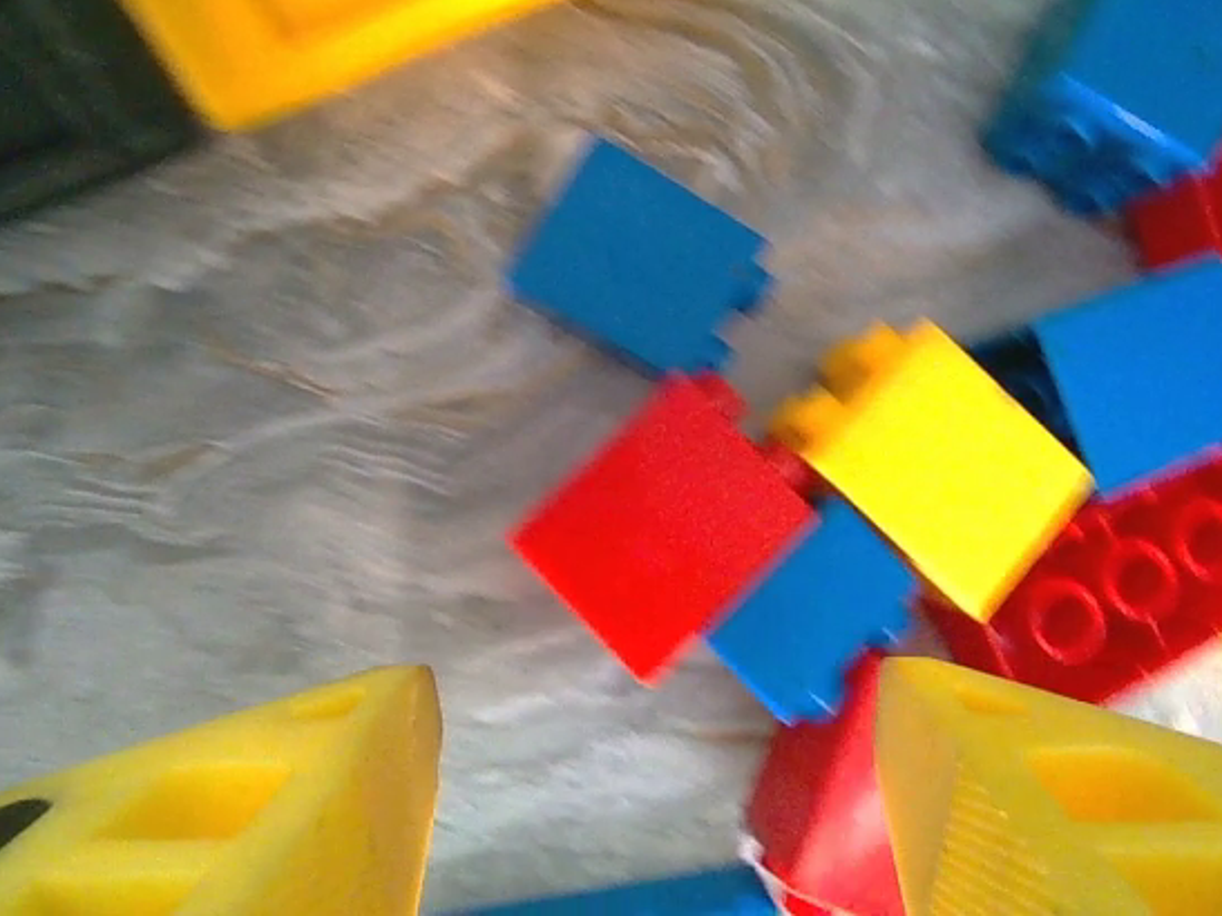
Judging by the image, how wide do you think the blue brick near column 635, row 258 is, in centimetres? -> approximately 3.8 centimetres
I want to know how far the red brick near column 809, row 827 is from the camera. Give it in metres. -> approximately 0.136 metres
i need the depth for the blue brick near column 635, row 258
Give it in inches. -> approximately 6.2 inches
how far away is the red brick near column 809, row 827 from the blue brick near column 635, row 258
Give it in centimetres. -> approximately 9.8 centimetres
